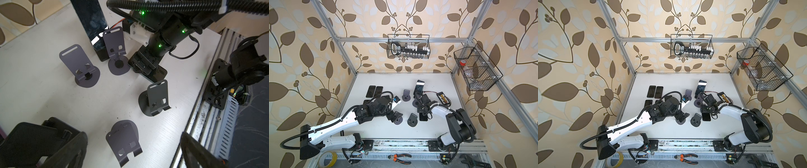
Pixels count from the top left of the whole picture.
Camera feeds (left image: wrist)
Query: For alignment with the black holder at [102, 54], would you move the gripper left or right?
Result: Left.
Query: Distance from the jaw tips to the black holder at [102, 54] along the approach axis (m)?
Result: About 0.286 m.
